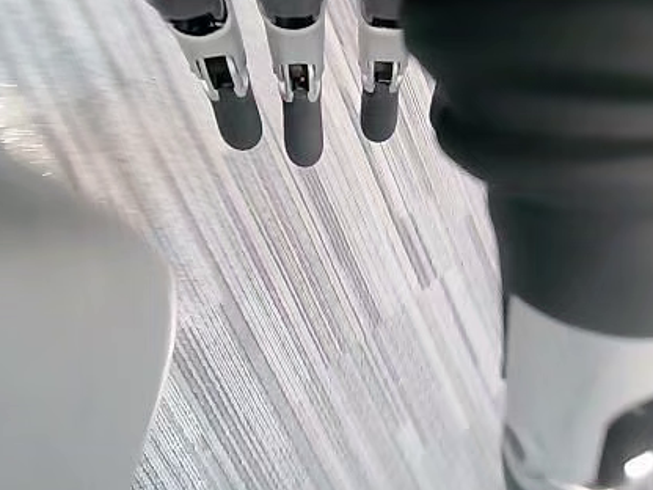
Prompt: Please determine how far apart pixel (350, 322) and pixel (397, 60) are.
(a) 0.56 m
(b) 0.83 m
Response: a

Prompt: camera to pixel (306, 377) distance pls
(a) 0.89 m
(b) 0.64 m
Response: b

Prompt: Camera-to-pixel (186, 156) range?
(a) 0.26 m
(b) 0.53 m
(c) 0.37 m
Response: b

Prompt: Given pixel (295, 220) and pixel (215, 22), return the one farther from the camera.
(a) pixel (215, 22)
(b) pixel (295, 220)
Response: b

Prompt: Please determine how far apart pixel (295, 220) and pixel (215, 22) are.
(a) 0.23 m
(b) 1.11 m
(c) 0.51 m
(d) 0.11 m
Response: c

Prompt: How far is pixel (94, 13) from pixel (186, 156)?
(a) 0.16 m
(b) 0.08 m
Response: a

